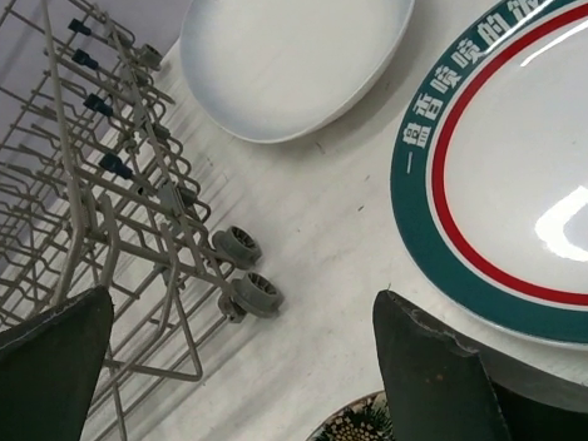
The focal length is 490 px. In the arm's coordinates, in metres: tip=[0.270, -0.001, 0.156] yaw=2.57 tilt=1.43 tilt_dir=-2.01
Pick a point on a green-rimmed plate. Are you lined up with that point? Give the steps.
Green-rimmed plate: pixel (528, 171)
Where the gripper would land if it went straight down: (449, 382)
Gap right in the picture ≈ 0.061 m
Gap up in the picture ≈ 0.096 m
Picture right, in the arm's axes = (cos(yaw), sin(yaw)) = (cos(2.57), sin(2.57)) = (-0.841, 0.541)
Picture up, in the arm's axes = (-sin(yaw), cos(yaw)) = (-0.541, -0.841)
Move = gap right · picture right + gap up · picture up = 0.061 · (-0.841, 0.541) + 0.096 · (-0.541, -0.841) = (-0.103, -0.048) m
Goal = tip + move = (0.270, -0.001) + (-0.103, -0.048) = (0.167, -0.049) m
Distance to move = √((-0.103)² + (-0.048)²) = 0.114 m
Lined up (within 0.02 m)? 0.114 ≥ 0.02, so no
